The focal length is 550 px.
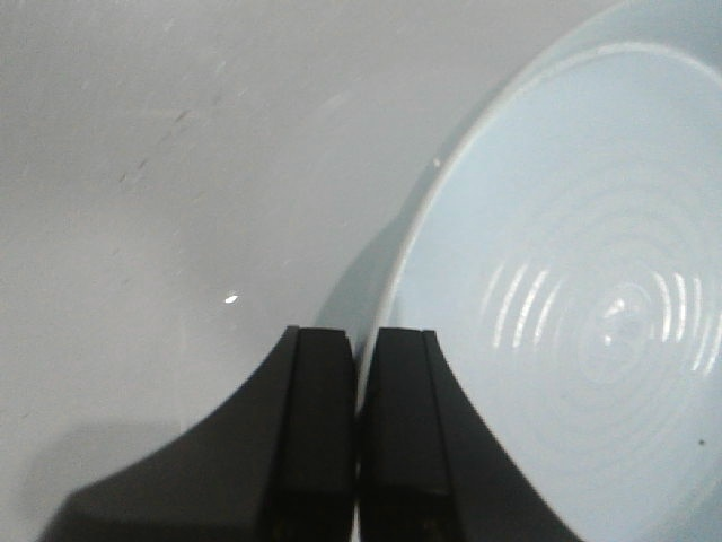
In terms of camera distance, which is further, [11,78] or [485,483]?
[11,78]

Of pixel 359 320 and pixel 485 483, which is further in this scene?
pixel 359 320

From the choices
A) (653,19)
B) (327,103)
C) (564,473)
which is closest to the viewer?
(653,19)

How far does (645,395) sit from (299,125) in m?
0.14

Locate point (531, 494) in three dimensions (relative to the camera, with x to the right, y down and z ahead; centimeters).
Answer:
(2.2, 3.2, 7.2)

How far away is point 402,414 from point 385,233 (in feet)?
0.41

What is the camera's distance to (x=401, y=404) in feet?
0.29

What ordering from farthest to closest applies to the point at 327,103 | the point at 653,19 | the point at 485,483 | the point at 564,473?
the point at 327,103, the point at 564,473, the point at 653,19, the point at 485,483

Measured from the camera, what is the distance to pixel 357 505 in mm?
81

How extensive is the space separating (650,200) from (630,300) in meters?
0.03

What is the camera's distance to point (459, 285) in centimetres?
14.4

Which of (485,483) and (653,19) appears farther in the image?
(653,19)

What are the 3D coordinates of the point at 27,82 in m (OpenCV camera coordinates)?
(-0.097, -0.047, 0.161)

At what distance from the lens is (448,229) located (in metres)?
0.14

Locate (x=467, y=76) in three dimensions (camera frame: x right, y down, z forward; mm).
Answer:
(39, -63, 206)

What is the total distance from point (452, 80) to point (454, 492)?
0.16 metres

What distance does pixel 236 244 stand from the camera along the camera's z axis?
189 millimetres

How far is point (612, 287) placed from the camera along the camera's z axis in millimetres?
160

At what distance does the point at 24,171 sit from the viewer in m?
0.17

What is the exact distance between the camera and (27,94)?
162 mm

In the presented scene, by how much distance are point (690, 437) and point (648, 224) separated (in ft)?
0.25

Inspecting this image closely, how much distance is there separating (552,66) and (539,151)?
0.069ft

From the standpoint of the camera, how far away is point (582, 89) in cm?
14.3
